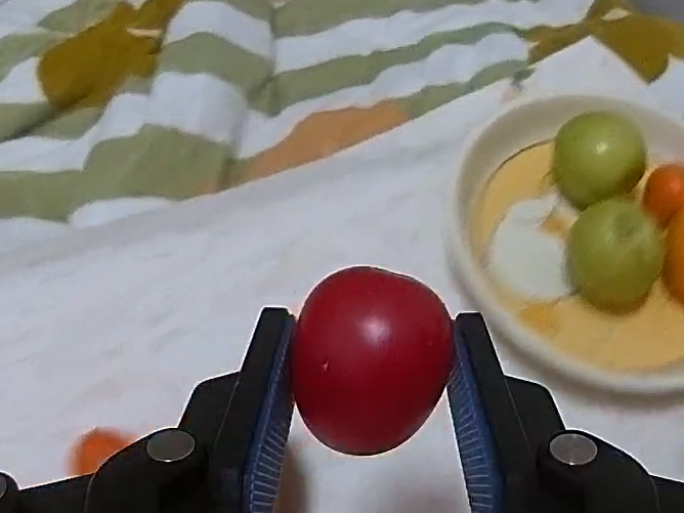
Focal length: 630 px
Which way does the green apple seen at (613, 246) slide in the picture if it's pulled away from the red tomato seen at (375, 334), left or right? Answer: Right.
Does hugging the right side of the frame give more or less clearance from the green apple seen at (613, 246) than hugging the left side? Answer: Less.
